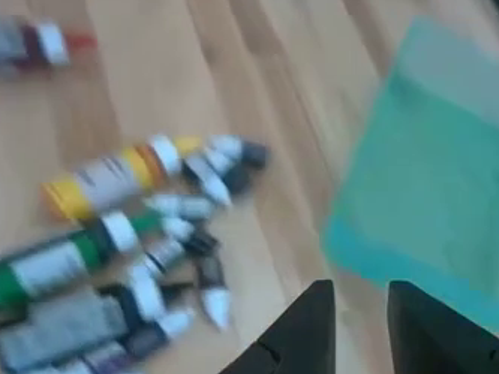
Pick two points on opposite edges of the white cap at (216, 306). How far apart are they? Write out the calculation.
Actual size ~ 2.8 cm
Edges: (214, 287), (219, 327)
Size in the image = sqrt((219 - 214)**2 + (327 - 287)**2) = 40 px
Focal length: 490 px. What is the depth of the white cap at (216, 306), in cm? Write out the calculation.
Distance = focal length * actual size / size in the image = 490 * 2.8 / 40 = 34.3 cm
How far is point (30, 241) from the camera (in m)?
0.333
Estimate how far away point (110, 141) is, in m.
0.384
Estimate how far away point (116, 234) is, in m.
0.325
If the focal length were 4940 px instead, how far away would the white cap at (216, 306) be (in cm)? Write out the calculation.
Distance = focal length * actual size / size in the image = 4940 * 2.8 / 40 = 345.8 cm
